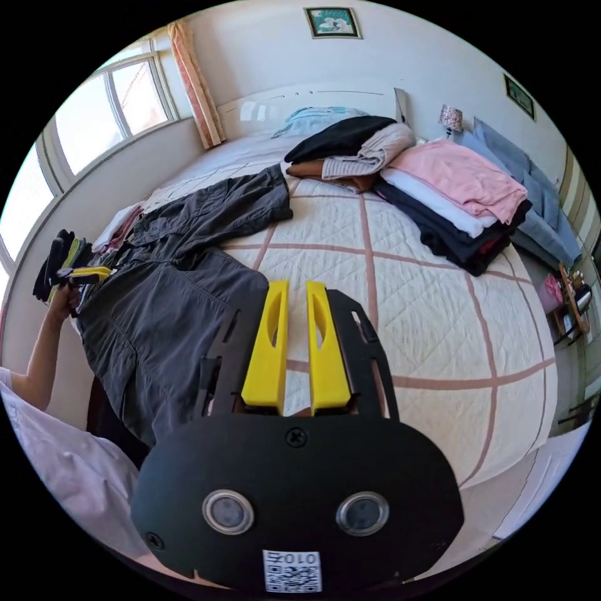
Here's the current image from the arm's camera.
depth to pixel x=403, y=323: 0.20 m
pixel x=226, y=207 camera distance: 0.34 m
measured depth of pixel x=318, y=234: 0.30 m
